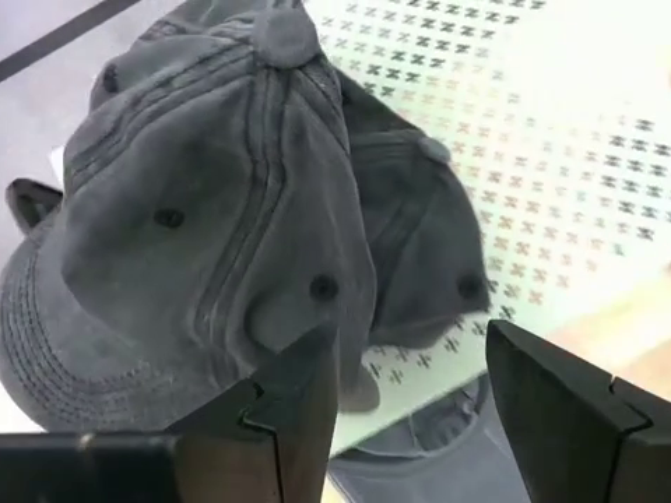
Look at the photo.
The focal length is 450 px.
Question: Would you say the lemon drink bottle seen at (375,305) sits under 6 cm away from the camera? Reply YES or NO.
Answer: Not in view.

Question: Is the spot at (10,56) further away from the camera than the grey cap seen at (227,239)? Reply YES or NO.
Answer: YES.

